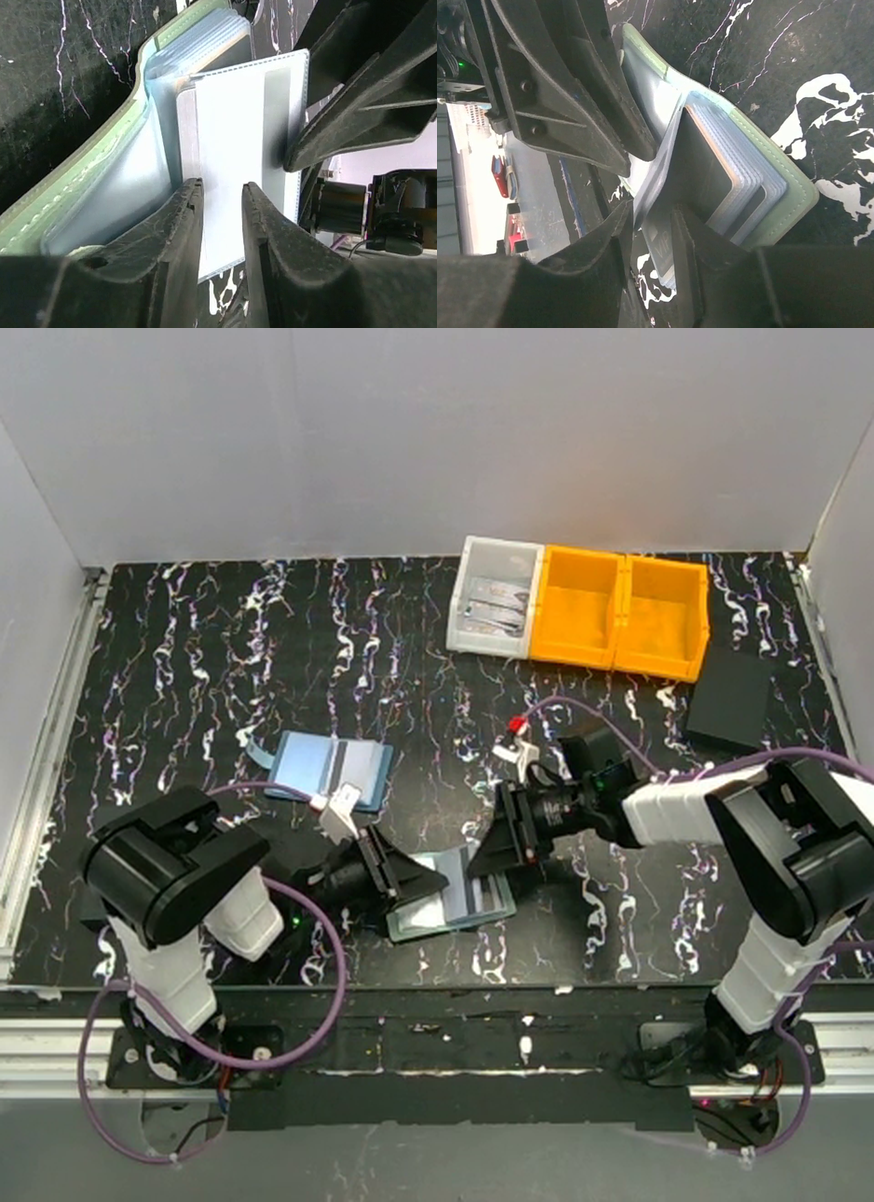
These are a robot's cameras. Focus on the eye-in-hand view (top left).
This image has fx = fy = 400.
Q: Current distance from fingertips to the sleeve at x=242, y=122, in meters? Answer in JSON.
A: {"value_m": 0.026}
